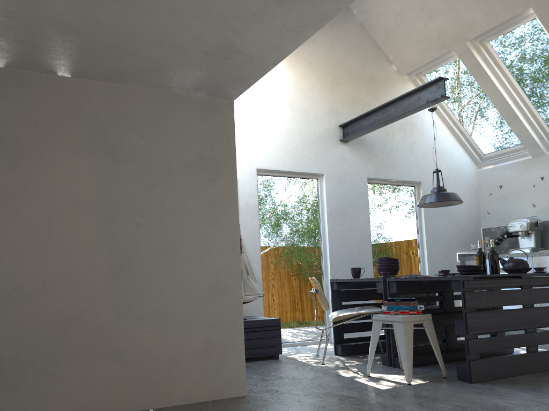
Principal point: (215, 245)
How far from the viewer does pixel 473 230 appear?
275 inches

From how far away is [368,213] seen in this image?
20.3ft

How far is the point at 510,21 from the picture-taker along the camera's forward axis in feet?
17.5

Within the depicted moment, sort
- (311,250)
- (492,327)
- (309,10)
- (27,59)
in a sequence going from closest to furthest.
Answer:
(309,10) → (27,59) → (492,327) → (311,250)

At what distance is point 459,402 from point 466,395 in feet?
0.69

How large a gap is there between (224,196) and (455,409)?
198cm

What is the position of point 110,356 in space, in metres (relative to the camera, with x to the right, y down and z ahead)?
(-0.67, 0.70, 2.93)

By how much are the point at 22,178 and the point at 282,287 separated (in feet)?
11.8

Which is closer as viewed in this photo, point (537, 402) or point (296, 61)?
point (537, 402)

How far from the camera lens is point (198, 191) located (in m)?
3.27

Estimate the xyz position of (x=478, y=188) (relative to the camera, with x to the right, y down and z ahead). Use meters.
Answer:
(3.98, -0.86, 7.10)

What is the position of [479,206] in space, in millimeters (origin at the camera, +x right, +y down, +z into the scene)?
(3980, -592, 7085)

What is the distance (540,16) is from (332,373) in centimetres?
450

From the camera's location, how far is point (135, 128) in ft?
10.3

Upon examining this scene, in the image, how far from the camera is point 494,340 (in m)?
3.58

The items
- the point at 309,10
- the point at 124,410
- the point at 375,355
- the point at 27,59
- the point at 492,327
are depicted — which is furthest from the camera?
the point at 375,355

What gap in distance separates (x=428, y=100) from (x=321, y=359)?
9.41ft

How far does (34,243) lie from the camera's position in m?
2.81

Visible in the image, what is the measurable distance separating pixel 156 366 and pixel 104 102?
1.75 meters

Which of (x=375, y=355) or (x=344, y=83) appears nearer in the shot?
(x=375, y=355)

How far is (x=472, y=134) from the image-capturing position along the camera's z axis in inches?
272

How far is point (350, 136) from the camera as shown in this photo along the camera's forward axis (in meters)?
5.92
